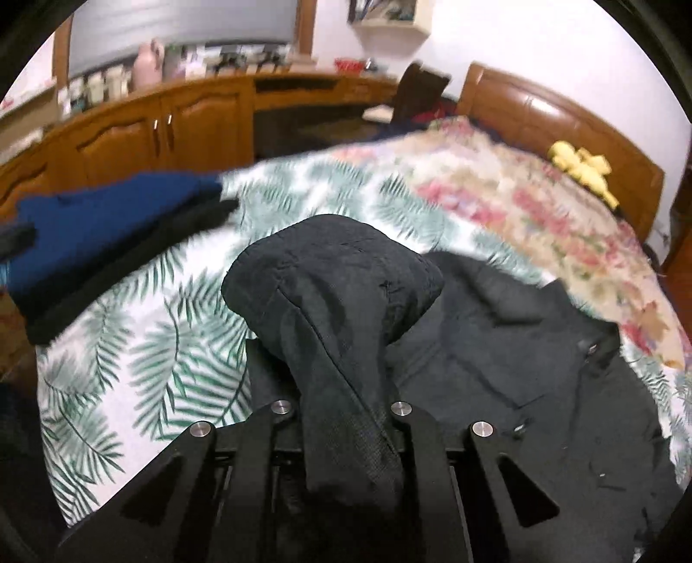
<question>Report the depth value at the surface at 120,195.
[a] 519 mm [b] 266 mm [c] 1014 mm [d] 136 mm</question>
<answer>b</answer>
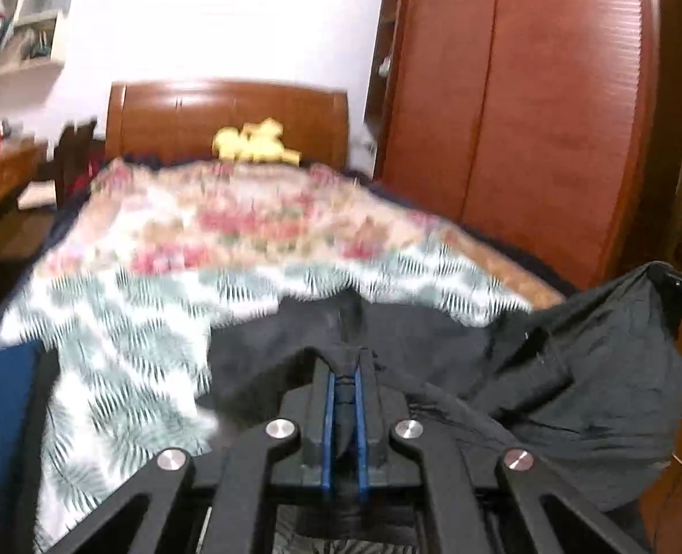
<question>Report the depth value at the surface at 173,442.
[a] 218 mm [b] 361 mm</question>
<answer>b</answer>
